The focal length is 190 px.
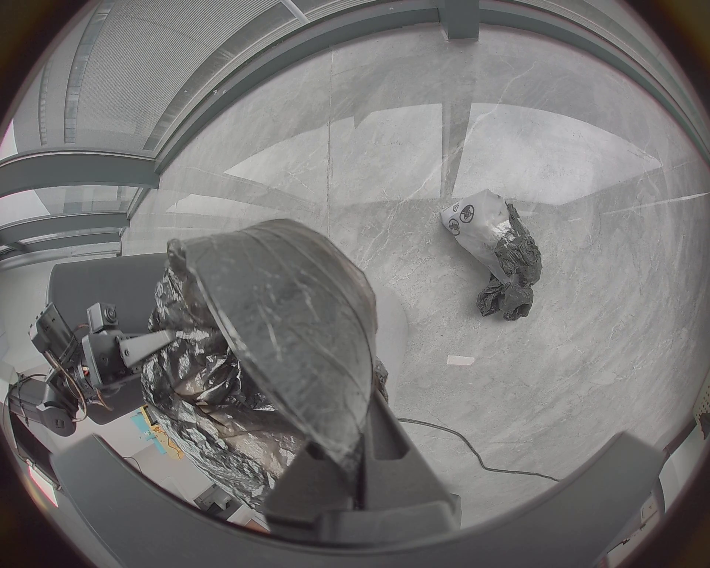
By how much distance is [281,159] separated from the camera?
375mm

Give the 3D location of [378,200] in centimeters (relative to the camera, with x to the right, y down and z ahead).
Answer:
(4.1, -14.5, 31.4)

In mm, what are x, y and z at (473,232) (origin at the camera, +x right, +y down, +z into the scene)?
(153, -67, 218)

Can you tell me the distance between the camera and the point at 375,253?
1.085ft

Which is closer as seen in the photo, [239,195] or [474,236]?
[474,236]

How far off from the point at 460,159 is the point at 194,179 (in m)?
0.848

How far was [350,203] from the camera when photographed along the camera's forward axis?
33.2 centimetres

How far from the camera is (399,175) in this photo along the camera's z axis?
0.292 meters

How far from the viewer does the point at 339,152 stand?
321 millimetres

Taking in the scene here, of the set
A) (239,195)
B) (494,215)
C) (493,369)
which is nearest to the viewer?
(494,215)

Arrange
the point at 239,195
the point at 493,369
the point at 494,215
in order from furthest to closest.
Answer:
the point at 239,195
the point at 493,369
the point at 494,215

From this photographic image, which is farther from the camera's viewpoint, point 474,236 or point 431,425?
point 431,425

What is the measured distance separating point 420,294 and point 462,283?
2.78 inches

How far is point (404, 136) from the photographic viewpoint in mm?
275

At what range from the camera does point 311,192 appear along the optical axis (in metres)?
0.355

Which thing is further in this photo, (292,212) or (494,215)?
(292,212)

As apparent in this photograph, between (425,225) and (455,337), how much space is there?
196 mm

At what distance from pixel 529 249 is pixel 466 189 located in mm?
143

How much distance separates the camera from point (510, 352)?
265mm

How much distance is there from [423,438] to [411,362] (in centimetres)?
20.8

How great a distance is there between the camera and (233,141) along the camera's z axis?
429 millimetres

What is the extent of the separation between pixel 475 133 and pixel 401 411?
54.3 cm

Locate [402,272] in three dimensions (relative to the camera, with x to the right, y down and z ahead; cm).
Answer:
(8.2, -2.0, 31.9)
